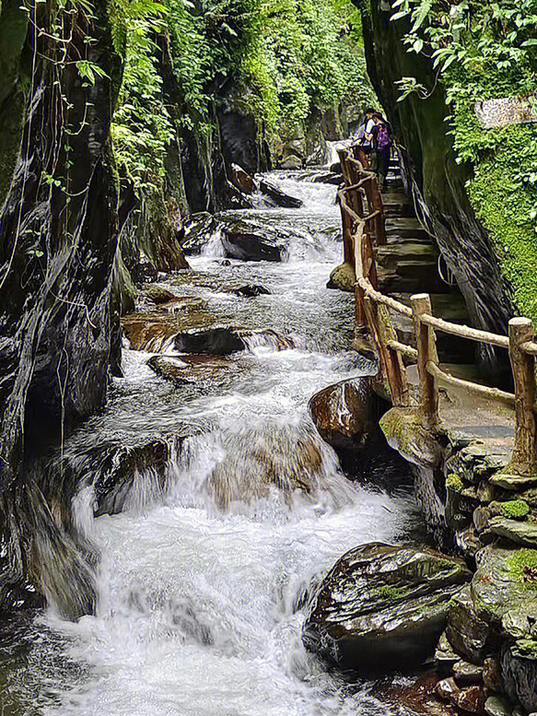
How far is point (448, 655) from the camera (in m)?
5.832
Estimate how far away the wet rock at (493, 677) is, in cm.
535.5
